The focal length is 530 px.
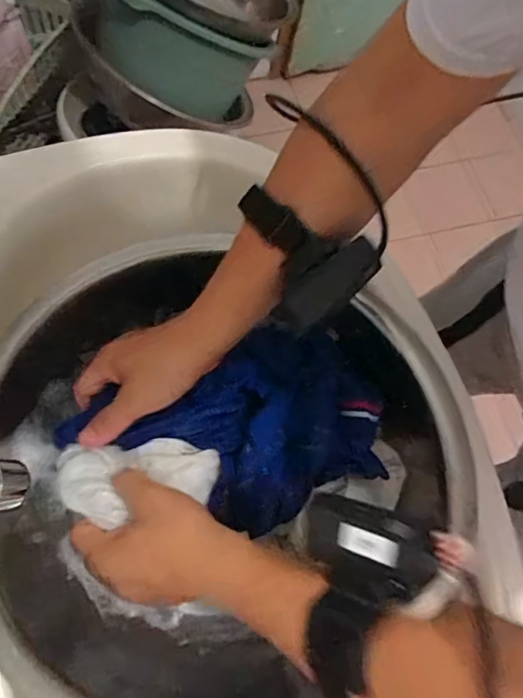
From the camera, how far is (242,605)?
321mm

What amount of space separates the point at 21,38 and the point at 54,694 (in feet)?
3.93

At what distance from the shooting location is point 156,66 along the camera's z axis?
923 mm

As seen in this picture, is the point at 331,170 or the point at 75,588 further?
the point at 75,588

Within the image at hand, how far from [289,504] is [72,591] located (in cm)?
20.2

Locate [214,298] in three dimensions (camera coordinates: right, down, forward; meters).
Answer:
(-0.037, -0.038, 0.378)

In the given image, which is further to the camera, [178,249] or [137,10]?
[137,10]

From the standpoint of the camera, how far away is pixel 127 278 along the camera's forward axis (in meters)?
0.47

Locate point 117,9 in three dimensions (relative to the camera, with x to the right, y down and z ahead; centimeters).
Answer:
(-24.8, -57.8, 82.6)

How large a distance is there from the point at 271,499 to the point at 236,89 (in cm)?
90.1

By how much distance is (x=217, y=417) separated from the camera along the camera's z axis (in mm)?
446

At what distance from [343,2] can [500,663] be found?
1.56 m

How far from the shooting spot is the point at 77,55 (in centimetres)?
117.4

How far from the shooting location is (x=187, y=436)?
17.11 inches

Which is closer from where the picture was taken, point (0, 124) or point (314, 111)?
point (314, 111)

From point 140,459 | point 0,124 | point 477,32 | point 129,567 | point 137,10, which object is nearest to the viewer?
point 477,32

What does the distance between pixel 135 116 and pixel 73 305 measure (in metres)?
0.85

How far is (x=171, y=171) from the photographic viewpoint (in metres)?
0.51

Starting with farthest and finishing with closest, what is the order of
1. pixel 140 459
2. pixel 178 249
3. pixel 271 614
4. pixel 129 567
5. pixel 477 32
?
pixel 178 249 → pixel 140 459 → pixel 129 567 → pixel 271 614 → pixel 477 32

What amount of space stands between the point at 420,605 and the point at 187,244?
335mm

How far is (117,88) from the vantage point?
1.06 m

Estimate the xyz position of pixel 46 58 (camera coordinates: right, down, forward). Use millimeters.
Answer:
(-505, -679, 1120)

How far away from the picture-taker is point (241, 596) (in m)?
0.32
